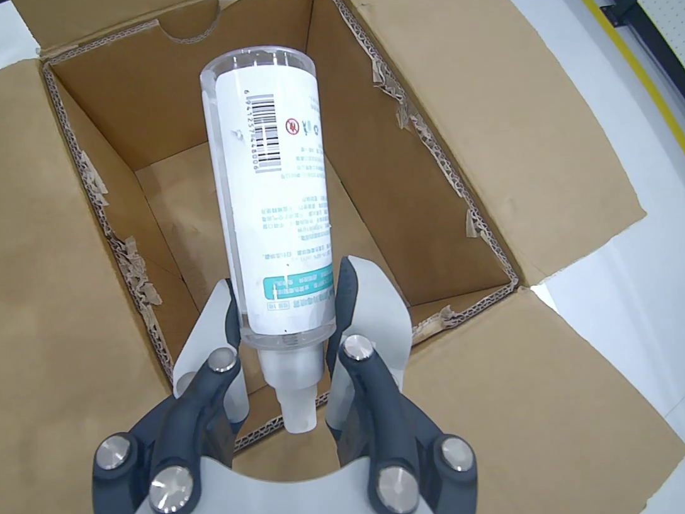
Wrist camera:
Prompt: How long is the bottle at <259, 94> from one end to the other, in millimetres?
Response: 137

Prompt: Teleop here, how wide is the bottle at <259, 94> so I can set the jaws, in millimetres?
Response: 35

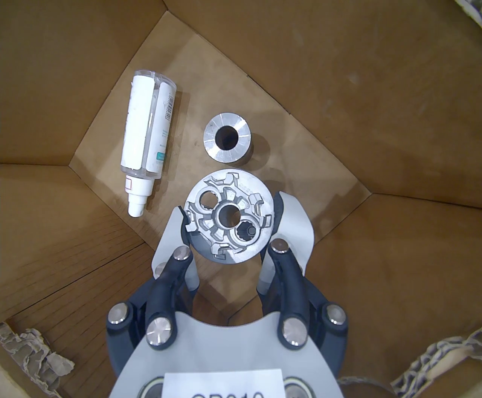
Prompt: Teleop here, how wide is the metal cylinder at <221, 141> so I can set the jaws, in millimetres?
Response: 39

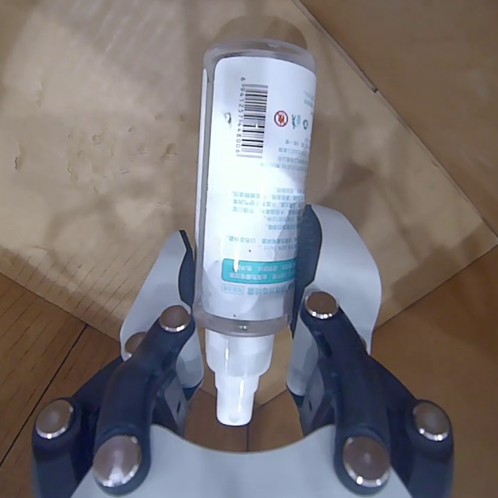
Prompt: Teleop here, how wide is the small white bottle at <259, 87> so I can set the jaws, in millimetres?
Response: 32

